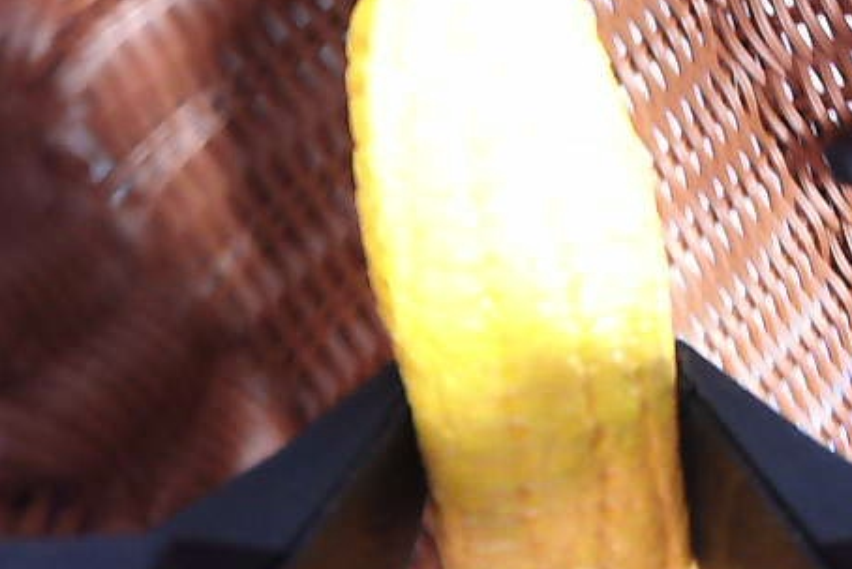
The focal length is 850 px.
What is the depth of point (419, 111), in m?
0.105
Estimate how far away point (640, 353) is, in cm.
11.5
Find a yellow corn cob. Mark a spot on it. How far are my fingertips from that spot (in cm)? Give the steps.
Where the fingertips would meet: at (550, 370), depth ≈ 13.3 cm
Yellow corn cob: at (509, 254), depth ≈ 10.7 cm
Ahead = object depth − fingertip depth = 10.7 − 13.3 = -2.6 cm
Right of the fingertips ≈ -0.5 cm
Down from the fingertips ≈ -2.0 cm
Distance = √(ahead² + right² + down²) = √((-2.6)² + (-0.5)² + (-2.0)²) = 3.3 cm
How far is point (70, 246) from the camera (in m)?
0.155
